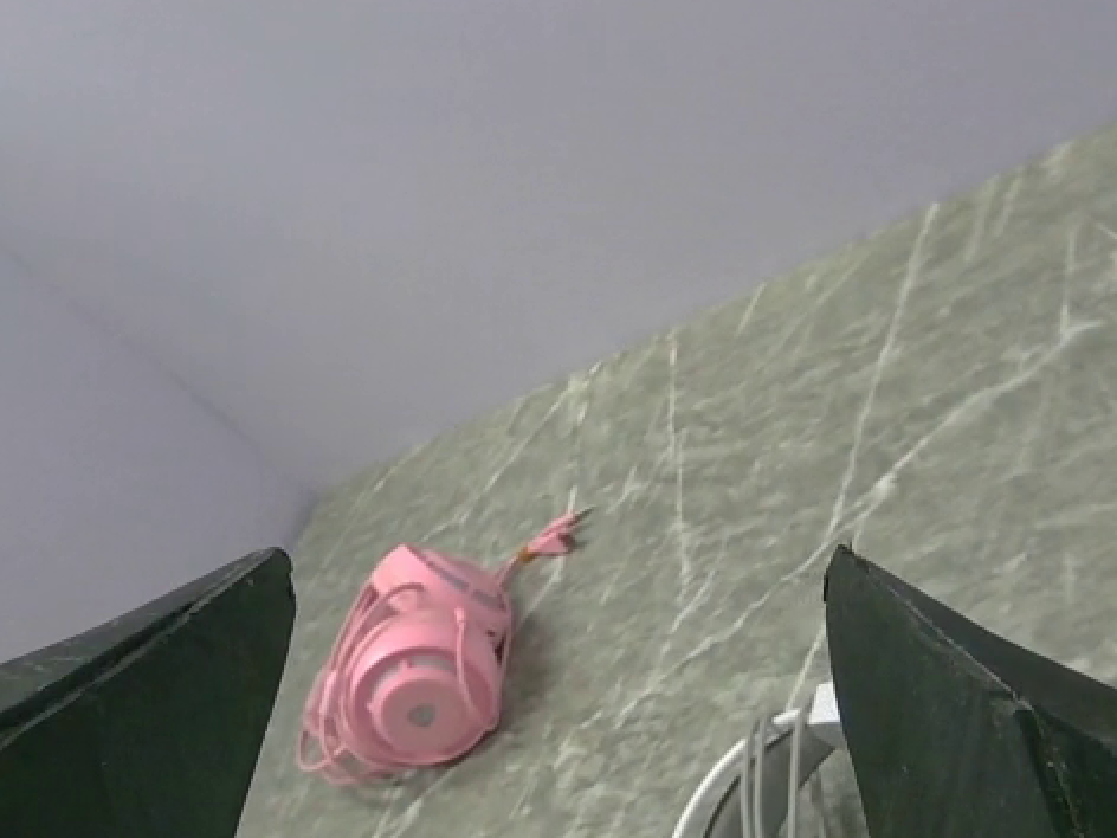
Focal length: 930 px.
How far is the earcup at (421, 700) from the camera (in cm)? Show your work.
Physical size ≈ 11.0 cm
Opposite edges: (414, 765), (434, 603)
Size in pixels = √((434 - 414)² + (765 - 603)²) = 163 px
Distance = focal length · physical size / size in pixels = 930 · 11.0 / 163 = 62.8 cm
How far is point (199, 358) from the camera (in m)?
1.03
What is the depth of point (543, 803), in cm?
56.4
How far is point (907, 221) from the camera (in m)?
0.71
